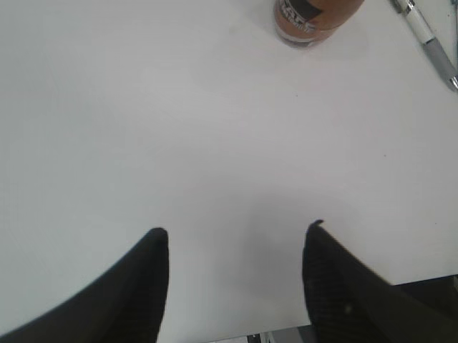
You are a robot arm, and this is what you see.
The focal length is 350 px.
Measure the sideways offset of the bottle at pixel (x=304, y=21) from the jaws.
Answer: 5.2 cm to the right.
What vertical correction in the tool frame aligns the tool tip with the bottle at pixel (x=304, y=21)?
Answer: 7.4 cm up.
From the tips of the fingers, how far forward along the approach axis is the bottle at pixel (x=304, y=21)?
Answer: 18.1 cm.
